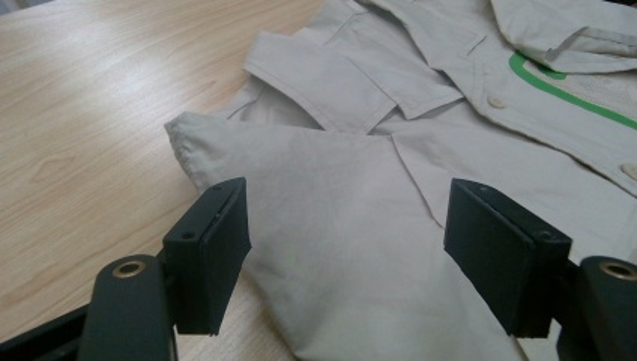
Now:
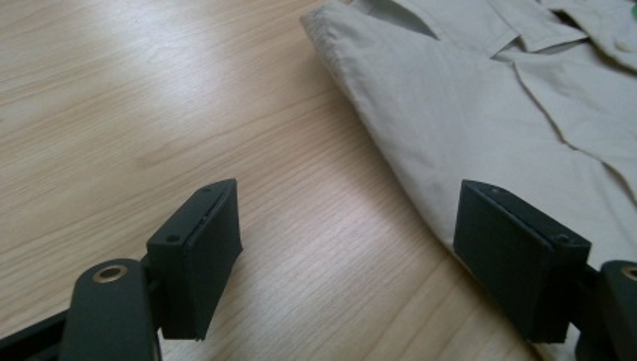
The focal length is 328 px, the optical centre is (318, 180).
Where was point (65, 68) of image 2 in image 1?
out of view
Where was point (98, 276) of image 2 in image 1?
on the gripper
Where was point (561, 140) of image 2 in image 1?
[430, 216]
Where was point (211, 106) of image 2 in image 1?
[89, 222]
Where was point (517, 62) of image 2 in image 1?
[394, 135]
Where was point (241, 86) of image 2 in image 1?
[122, 195]
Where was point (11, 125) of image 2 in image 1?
out of view
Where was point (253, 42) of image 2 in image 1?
[141, 143]
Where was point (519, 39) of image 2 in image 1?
[398, 108]
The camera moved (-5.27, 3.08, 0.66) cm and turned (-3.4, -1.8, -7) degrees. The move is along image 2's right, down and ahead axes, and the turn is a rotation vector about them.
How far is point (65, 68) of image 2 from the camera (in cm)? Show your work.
Match in image 1: out of view, so can't triangulate
Depth: about 15.1 cm
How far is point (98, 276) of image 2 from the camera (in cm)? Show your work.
Match in image 1: it moves with the camera, so can't triangulate
Depth: about 6.2 cm
